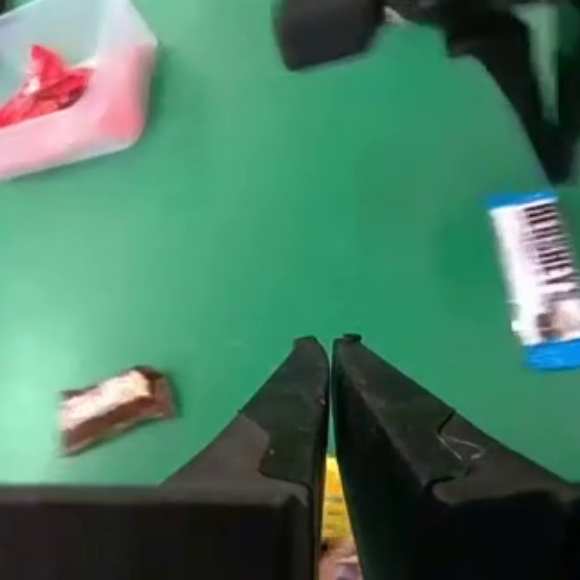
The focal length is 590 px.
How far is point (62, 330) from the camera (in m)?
0.417
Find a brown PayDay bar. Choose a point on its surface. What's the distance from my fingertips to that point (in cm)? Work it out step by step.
Where the fingertips would meet: pixel (329, 363), depth ≈ 11.0 cm
Brown PayDay bar: pixel (128, 398), depth ≈ 35.3 cm
Forward = object depth - fingertip depth = 35.3 - 11.0 = 24.3 cm
Right of the fingertips ≈ -9.9 cm
Down from the fingertips ≈ 6.4 cm
Straight-line distance = sqrt(forward^2 + right^2 + down^2) = sqrt(24.3^2 + (-9.9)^2 + 6.4^2) = 27.0 cm
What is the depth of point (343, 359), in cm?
9.5
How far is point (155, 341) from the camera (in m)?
0.375
